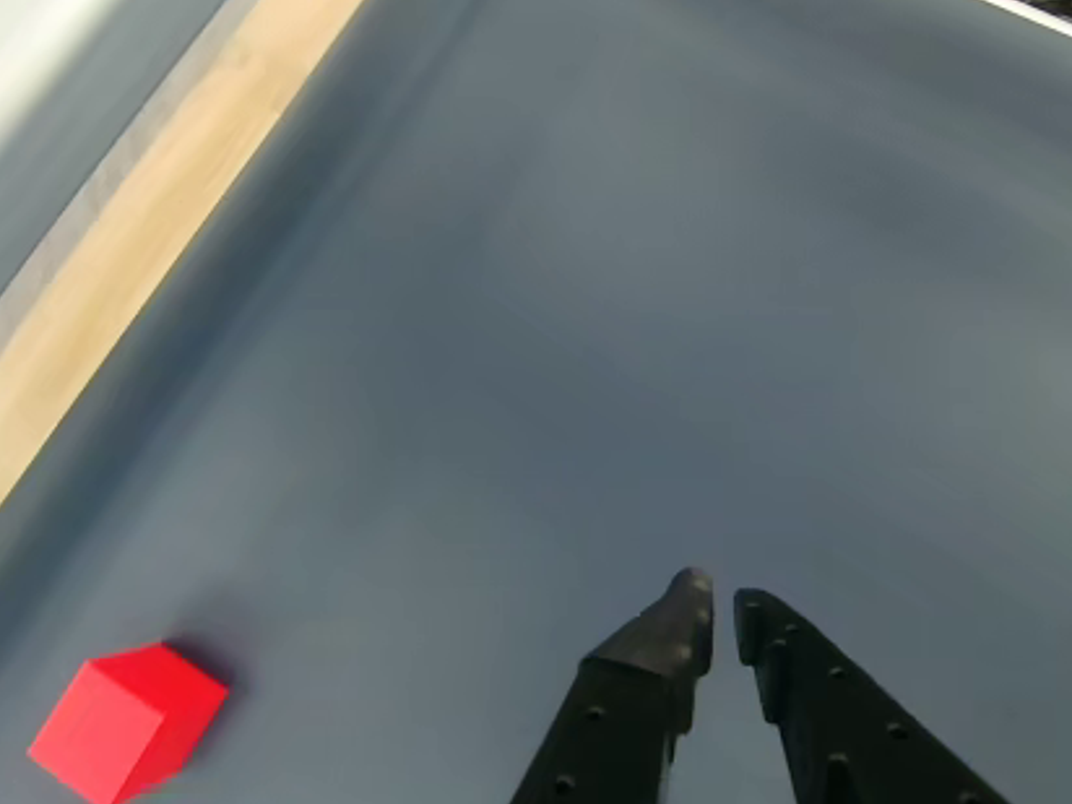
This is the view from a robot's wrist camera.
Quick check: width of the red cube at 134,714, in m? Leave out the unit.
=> 0.041
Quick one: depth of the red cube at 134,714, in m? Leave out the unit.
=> 0.181
